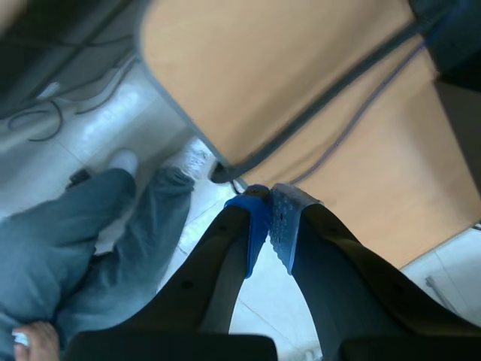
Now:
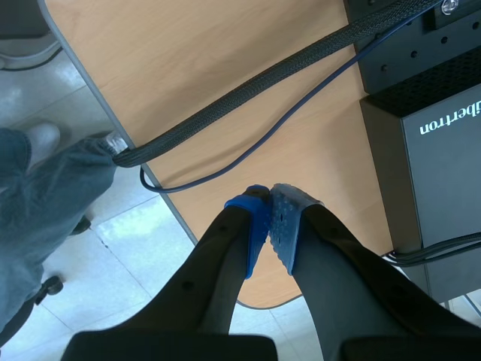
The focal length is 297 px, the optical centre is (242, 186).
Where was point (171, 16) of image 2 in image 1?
[248, 47]
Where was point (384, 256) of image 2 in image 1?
[477, 223]
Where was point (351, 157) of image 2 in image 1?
[430, 135]
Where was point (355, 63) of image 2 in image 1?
[422, 49]
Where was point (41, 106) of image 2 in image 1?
[111, 137]
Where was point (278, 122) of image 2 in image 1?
[355, 118]
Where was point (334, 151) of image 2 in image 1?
[412, 133]
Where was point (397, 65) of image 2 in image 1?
[469, 37]
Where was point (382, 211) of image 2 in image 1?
[470, 180]
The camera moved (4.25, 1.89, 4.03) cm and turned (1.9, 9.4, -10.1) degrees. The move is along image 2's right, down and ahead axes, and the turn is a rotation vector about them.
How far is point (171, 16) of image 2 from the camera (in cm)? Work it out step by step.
In image 1: (248, 47)
Lens distortion: small
With the camera's turn undone = (248, 47) rotated by (-1.9, -9.4, 10.1) degrees = (223, 57)
Parallax in x = 223 - 171 = 52 px
Pixels from centre = 223 - 242 = -19 px
Depth = (focal length * move right - pixels from centre * move ahead) / parallax = (297 * 4.25 - (-19) * 4.03) / 52 = (1262.25 - (-76.57)) / 52 = 1338.82 / 52 = 25.7 cm
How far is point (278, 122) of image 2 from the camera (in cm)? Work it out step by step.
In image 1: (355, 118)
Lens distortion: small
With the camera's turn undone = (355, 118) rotated by (-1.9, -9.4, 10.1) degrees = (310, 147)
Parallax in x = 310 - 278 = 32 px
Pixels from centre = 310 - 242 = 68 px
Depth = (focal length * move right - pixels from centre * move ahead) / parallax = (297 * 4.25 - 68 * 4.03) / 32 = (1262.25 - 274.04) / 32 = 988.21 / 32 = 30.9 cm
